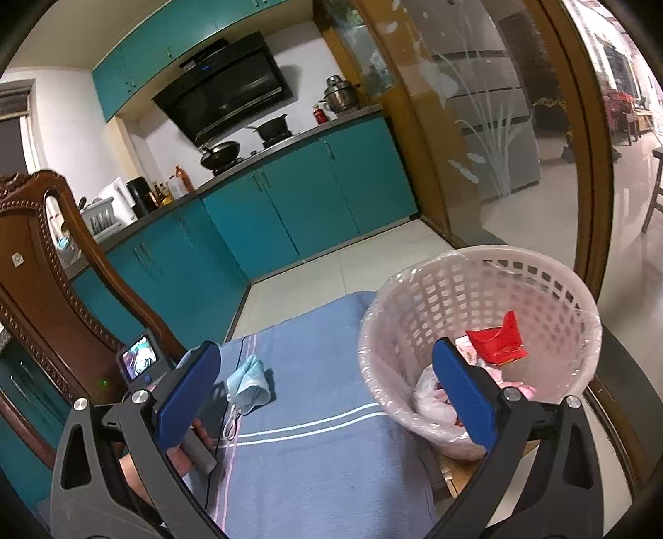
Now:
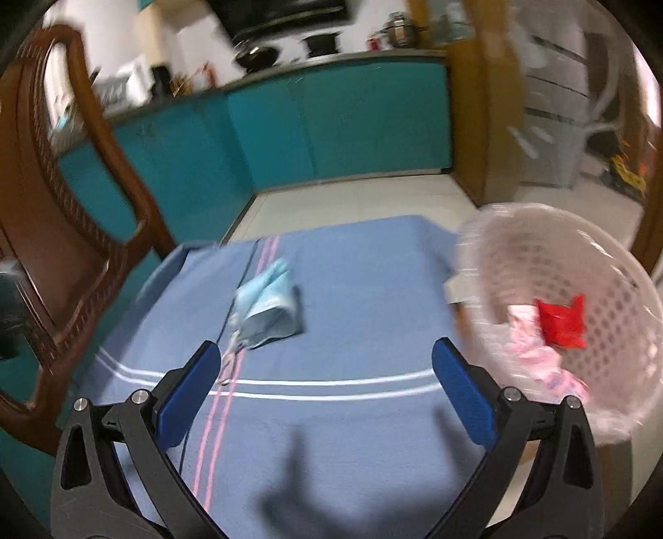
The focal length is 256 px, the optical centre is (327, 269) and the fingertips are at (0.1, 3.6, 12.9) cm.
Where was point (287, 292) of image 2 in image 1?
[258, 375]
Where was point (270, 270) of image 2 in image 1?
[246, 363]
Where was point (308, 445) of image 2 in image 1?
[285, 467]
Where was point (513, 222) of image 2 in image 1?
[421, 279]
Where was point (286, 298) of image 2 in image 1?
[258, 379]
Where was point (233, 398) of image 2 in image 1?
[236, 446]
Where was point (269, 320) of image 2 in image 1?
[253, 394]
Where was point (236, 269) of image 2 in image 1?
[231, 362]
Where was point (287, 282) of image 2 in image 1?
[258, 369]
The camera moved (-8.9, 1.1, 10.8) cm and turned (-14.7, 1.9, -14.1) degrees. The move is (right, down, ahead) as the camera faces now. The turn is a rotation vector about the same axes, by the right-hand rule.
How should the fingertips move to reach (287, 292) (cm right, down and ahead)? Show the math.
In image 1: (258, 375)
Lens distortion: too large to triangulate
Depth by eye ≈ 23.0 cm
Right of the camera = (x − centre x) × depth / focal length = (287 − 327) × 23.0 / 256 = -3.6 cm
Down from the camera = (y − centre y) × depth / focal length = (292 − 269) × 23.0 / 256 = 2.1 cm
Offset = (right, down, depth) − fingertips = (-3.6, 2.1, 23.0) − (0.1, 3.6, 12.9) = (-3.7, -1.5, 10.1) cm
Between the fingers? no
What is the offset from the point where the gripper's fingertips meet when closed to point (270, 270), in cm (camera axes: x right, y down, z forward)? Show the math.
In image 1: (246, 363)
Lens distortion: too large to triangulate
Depth by eye ≈ 23.8 cm
Right of the camera = (x − centre x) × depth / focal length = (270 − 327) × 23.8 / 256 = -5.3 cm
Down from the camera = (y − centre y) × depth / focal length = (270 − 269) × 23.8 / 256 = 0.1 cm
Offset = (right, down, depth) − fingertips = (-5.3, 0.1, 23.8) − (0.1, 3.6, 12.9) = (-5.4, -3.5, 10.9) cm
Between the fingers? no
